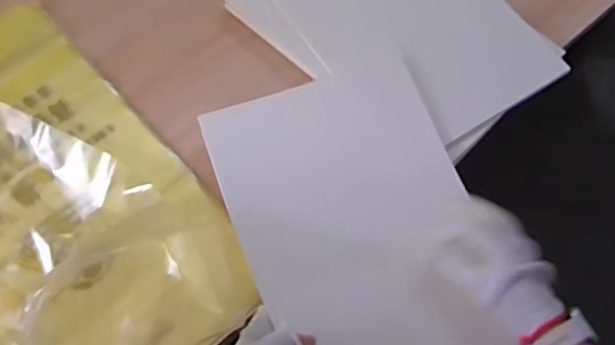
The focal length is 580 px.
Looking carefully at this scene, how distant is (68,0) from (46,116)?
7.30 inches

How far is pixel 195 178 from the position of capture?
684 millimetres

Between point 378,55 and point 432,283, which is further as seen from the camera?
point 378,55

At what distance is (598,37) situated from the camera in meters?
1.573

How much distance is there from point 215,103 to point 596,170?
3.924 ft

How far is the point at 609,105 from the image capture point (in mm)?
1579

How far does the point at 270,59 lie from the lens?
2.526ft

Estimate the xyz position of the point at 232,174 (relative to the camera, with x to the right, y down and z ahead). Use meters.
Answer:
(-0.083, 0.003, 0.646)

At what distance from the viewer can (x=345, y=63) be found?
74.7 cm

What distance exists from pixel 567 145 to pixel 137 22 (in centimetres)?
118.2

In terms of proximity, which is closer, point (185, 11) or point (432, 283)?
point (432, 283)

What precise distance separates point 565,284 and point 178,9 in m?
1.239

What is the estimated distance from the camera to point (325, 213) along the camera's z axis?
0.624m

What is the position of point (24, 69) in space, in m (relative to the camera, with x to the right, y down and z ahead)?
(-0.353, -0.128, 0.743)

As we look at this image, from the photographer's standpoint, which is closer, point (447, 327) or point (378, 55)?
point (447, 327)

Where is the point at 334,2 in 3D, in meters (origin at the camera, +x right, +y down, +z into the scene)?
(0.035, -0.223, 0.771)

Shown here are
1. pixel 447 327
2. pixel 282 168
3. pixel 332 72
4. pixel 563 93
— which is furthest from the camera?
pixel 563 93

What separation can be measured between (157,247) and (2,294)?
16.4 centimetres

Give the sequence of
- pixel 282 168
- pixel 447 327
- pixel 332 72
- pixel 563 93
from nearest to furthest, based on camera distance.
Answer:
pixel 447 327 < pixel 282 168 < pixel 332 72 < pixel 563 93

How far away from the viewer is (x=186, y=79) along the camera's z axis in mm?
755

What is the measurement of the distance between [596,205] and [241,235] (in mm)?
1229

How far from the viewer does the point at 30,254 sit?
636 mm

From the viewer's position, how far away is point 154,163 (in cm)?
66.6
